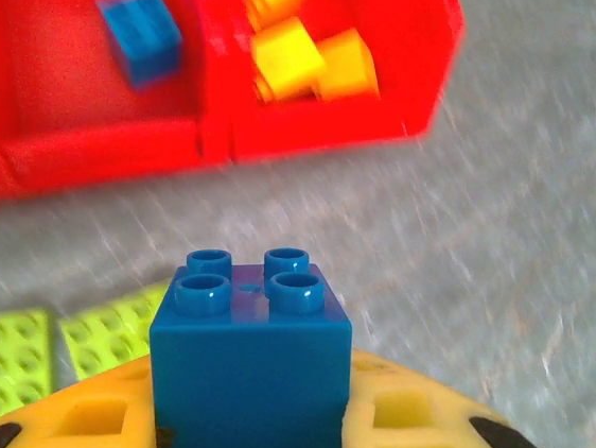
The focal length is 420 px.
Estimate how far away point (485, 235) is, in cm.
28.0
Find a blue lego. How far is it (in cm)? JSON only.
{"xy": [250, 364], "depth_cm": 6.7}
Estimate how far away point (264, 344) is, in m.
0.07
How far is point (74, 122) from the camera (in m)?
0.24
